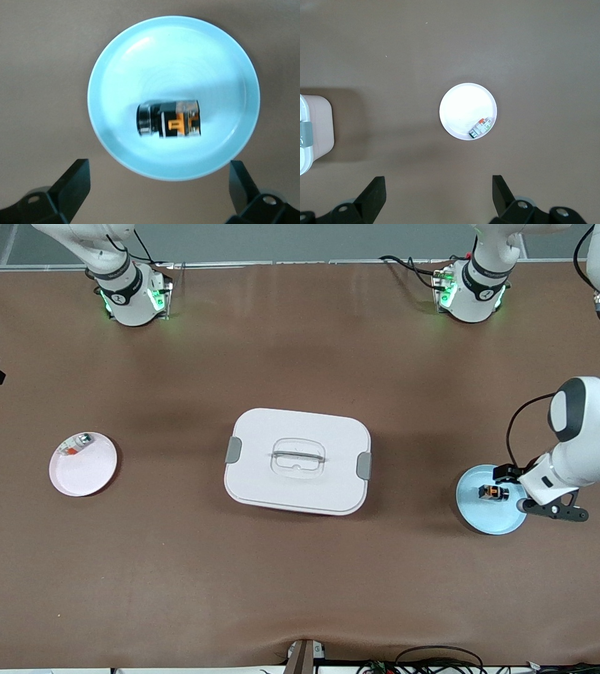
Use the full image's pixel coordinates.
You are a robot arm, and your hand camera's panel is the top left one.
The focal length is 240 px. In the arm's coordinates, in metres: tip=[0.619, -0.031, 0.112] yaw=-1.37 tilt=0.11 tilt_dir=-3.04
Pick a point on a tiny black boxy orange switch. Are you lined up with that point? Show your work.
Tiny black boxy orange switch: pixel (169, 119)
Spot straight below the gripper: (164, 130)
Error right in the picture ~ 0.004 m
Error up in the picture ~ 0.010 m
Picture right, in the arm's axes = (cos(yaw), sin(yaw)) = (cos(-1.37), sin(-1.37)) = (0.199, -0.980)
Picture up, in the arm's axes = (-sin(yaw), cos(yaw)) = (0.980, 0.199)
Move = error right * picture right + error up * picture up = 0.004 * (0.199, -0.980) + 0.010 * (0.980, 0.199) = (0.011, -0.002) m
Target = tip + move = (0.619, -0.031) + (0.011, -0.002) = (0.630, -0.033) m
Length of the move = sqrt(0.011**2 + (-0.002)**2) = 0.011 m
Lined up (within 0.02 m)? 0.011 < 0.02, so yes
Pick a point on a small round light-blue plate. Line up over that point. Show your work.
Small round light-blue plate: pixel (178, 51)
Spot straight below the gripper: (164, 130)
Error right in the picture ~ 0.015 m
Error up in the picture ~ 0.077 m
Picture right, in the arm's axes = (cos(yaw), sin(yaw)) = (cos(-1.37), sin(-1.37)) = (0.199, -0.980)
Picture up, in the arm's axes = (-sin(yaw), cos(yaw)) = (0.980, 0.199)
Move = error right * picture right + error up * picture up = 0.015 * (0.199, -0.980) + 0.077 * (0.980, 0.199) = (0.078, 0.001) m
Target = tip + move = (0.619, -0.031) + (0.078, 0.001) = (0.697, -0.030) m
Length of the move = sqrt(0.078**2 + 0.001**2) = 0.078 m
Lined up before moving (within 0.02 m)? 0.078 >= 0.02, so no
